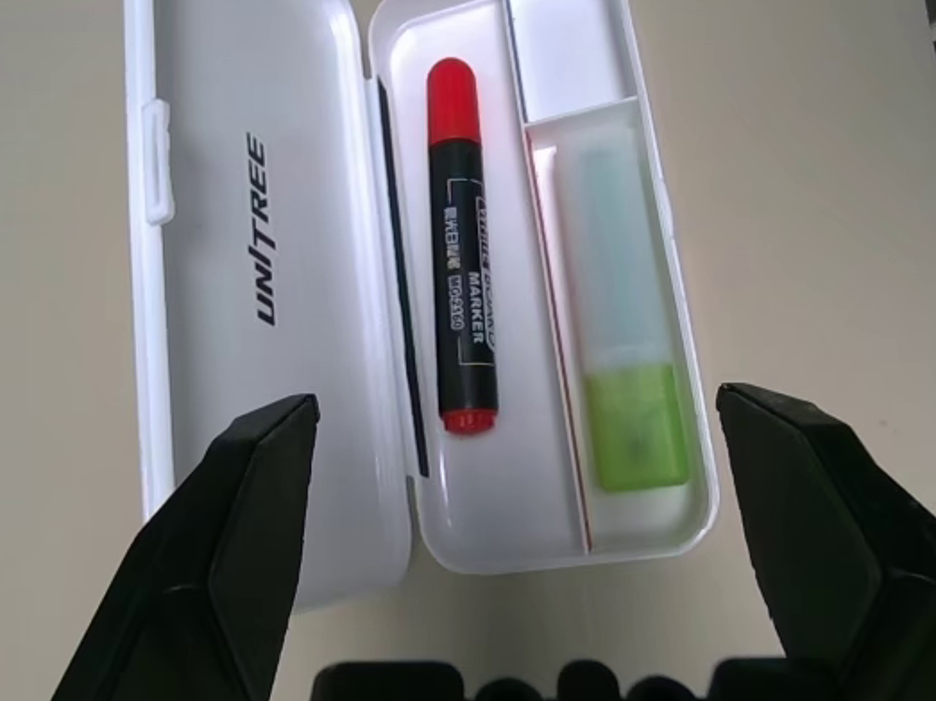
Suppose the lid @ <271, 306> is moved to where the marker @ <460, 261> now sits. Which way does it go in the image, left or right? Right.
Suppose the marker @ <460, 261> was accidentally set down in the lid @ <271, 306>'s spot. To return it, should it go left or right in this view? Right.
